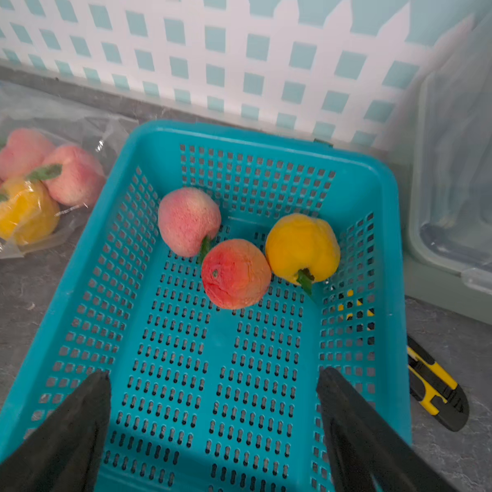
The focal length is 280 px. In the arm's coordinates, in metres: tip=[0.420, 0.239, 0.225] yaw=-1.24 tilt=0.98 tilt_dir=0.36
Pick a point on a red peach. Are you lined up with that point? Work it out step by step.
Red peach: pixel (235, 273)
Where the gripper would land if lowered vertically: (219, 401)
Gap right in the picture ~ 0.016 m
Gap up in the picture ~ 0.099 m
Picture right, in the arm's axes = (cos(yaw), sin(yaw)) = (cos(-1.24), sin(-1.24)) = (0.325, -0.946)
Picture up, in the arm's axes = (-sin(yaw), cos(yaw)) = (0.946, 0.325)
Move = gap right * picture right + gap up * picture up = 0.016 * (0.325, -0.946) + 0.099 * (0.946, 0.325) = (0.099, 0.017) m
Target = tip + move = (0.420, 0.239) + (0.099, 0.017) = (0.519, 0.256) m
Length of the move = sqrt(0.099**2 + 0.017**2) = 0.100 m
Lined up (within 0.02 m)? 0.100 >= 0.02, so no
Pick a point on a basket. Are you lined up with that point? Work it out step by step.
Basket: pixel (98, 256)
Where the gripper would land if lowered vertically: (219, 401)
Gap right in the picture ~ -0.107 m
Gap up in the picture ~ 0.102 m
Picture right, in the arm's axes = (cos(yaw), sin(yaw)) = (cos(-1.24), sin(-1.24)) = (0.325, -0.946)
Picture up, in the arm's axes = (-sin(yaw), cos(yaw)) = (0.946, 0.325)
Move = gap right * picture right + gap up * picture up = -0.107 * (0.325, -0.946) + 0.102 * (0.946, 0.325) = (0.062, 0.134) m
Target = tip + move = (0.420, 0.239) + (0.062, 0.134) = (0.482, 0.373) m
Length of the move = sqrt(0.062**2 + 0.134**2) = 0.148 m
Lined up (within 0.02 m)? 0.148 >= 0.02, so no
